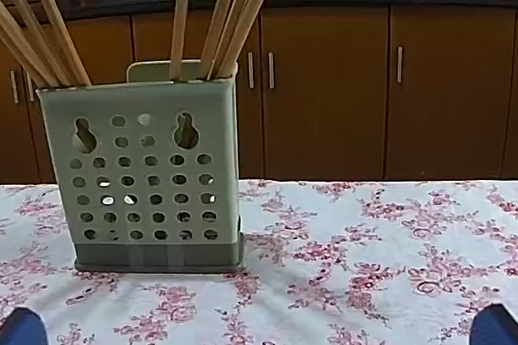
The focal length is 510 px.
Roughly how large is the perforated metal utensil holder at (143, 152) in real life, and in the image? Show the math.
True size ≈ 15.4 cm
Edges: (135, 63), (145, 271)
Size in pixels = √((145 − 135)² + (271 − 63)²) = 208 px
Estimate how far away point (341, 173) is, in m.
1.591
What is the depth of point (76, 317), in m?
0.317
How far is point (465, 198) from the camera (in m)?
0.463
